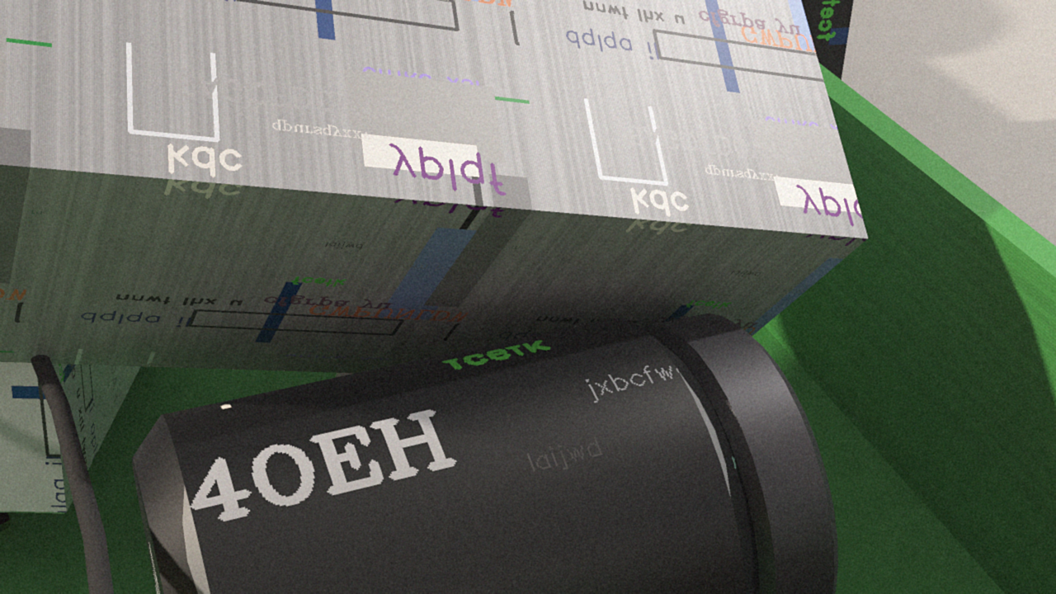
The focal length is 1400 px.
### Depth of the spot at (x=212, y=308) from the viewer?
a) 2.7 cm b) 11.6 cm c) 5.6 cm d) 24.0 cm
d

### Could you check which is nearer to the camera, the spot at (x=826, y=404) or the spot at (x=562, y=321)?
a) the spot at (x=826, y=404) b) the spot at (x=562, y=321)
b

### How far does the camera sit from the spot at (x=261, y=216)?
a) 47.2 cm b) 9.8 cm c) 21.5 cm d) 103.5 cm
c

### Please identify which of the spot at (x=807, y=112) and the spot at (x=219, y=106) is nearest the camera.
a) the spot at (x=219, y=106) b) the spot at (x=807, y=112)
a

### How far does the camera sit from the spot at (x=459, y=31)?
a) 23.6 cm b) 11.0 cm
a

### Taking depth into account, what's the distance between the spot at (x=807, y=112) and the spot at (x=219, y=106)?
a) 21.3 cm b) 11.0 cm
b

